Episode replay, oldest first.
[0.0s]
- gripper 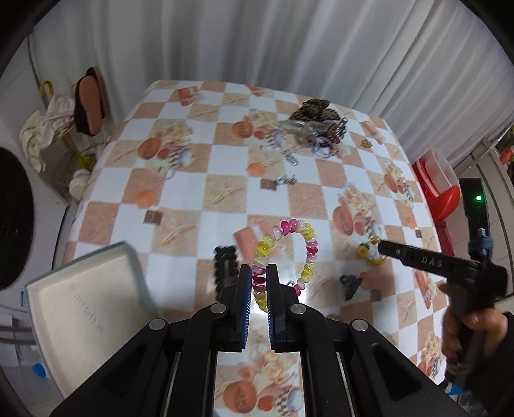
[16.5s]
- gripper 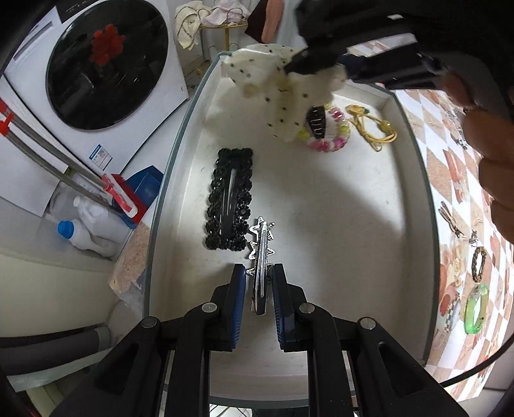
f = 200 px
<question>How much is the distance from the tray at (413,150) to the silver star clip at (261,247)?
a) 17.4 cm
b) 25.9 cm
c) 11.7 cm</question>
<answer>a)</answer>
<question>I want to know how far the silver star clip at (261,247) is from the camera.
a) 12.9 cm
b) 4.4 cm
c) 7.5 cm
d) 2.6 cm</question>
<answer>a)</answer>
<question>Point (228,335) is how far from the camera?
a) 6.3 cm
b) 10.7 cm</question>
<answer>a)</answer>
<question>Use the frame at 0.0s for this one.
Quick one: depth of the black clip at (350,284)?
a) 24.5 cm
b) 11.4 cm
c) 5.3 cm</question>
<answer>a)</answer>
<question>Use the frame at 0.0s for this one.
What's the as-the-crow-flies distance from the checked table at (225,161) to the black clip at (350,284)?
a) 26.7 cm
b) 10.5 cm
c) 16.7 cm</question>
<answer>a)</answer>
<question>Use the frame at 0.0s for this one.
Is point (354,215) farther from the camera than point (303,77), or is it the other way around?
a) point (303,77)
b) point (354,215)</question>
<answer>a)</answer>
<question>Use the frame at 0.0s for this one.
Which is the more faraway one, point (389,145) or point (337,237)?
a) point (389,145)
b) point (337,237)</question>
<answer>a)</answer>
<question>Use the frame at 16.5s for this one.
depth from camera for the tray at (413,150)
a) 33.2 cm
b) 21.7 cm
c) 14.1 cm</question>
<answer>c)</answer>
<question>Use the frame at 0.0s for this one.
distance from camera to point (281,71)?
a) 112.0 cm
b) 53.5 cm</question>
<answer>b)</answer>
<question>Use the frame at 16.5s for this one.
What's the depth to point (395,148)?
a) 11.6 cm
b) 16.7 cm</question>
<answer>b)</answer>
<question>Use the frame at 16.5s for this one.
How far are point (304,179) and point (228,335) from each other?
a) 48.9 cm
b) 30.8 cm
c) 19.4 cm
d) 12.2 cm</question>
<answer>d)</answer>
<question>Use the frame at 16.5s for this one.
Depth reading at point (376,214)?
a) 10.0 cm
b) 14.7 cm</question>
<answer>b)</answer>
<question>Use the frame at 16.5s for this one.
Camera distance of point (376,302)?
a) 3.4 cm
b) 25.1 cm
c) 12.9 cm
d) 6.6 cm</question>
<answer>c)</answer>
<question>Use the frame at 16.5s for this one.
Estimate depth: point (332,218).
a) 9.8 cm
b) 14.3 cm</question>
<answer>b)</answer>
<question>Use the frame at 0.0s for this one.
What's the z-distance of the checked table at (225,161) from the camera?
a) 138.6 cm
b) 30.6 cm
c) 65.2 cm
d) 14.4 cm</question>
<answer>b)</answer>
